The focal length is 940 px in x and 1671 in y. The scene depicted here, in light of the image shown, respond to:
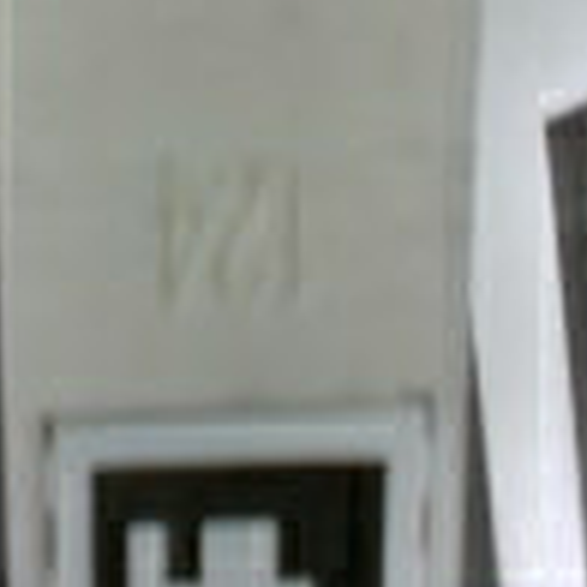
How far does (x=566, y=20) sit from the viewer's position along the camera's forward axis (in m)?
0.115

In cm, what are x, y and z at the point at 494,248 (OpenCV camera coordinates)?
(2.4, -0.3, 12.0)

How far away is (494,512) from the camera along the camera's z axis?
12.7cm

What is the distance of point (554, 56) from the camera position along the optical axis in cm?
11.6

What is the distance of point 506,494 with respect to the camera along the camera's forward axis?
126mm

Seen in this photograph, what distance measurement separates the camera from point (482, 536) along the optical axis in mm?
127

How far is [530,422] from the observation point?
0.125 metres

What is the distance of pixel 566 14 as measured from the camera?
0.377 feet

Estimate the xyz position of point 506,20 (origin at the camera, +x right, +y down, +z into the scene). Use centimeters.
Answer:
(2.5, -1.8, 11.4)

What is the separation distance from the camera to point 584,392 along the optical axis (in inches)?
4.91

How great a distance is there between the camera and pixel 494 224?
0.119 m
